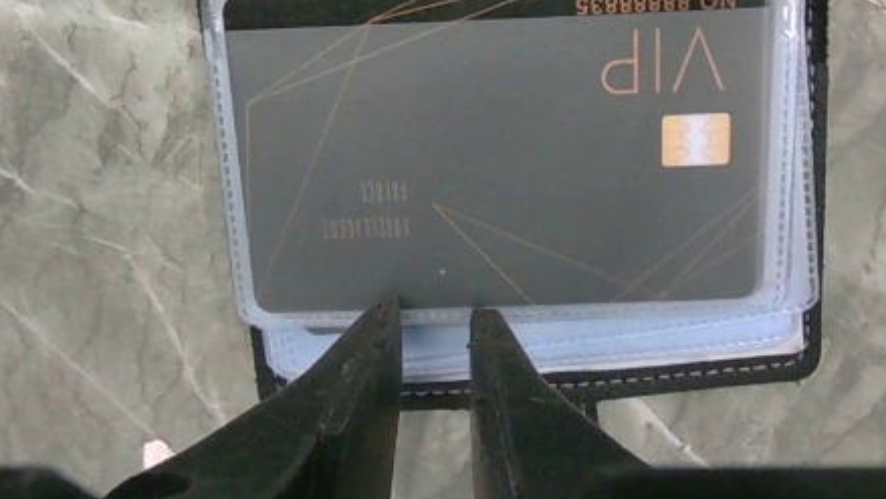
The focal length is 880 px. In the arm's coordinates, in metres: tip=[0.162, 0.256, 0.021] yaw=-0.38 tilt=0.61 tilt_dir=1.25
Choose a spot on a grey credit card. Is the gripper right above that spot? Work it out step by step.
Grey credit card: at (503, 130)
Where the gripper would land: (431, 320)
Gap right in the image ≈ 0.011 m
Gap up in the image ≈ 0.034 m
Image right, in the arm's axes = (cos(yaw), sin(yaw)) = (cos(-0.38), sin(-0.38)) = (0.929, -0.371)
Image up, in the arm's axes = (-sin(yaw), cos(yaw)) = (0.371, 0.929)
Move = gap right · image right + gap up · image up = 0.011 · (0.929, -0.371) + 0.034 · (0.371, 0.929) = (0.023, 0.028) m
Target = tip + move = (0.162, 0.256) + (0.023, 0.028) = (0.185, 0.284) m
Length of the move = √(0.023² + 0.028²) = 0.036 m
Lined up (within 0.02 m)? 0.036 ≥ 0.02, so no
